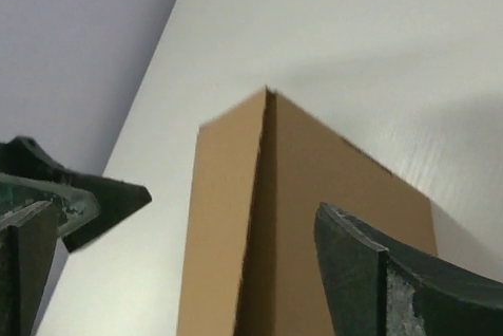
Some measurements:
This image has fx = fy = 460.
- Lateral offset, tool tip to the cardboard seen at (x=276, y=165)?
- right 4.1 cm
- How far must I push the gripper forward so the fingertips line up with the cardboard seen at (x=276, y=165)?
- 5.5 cm
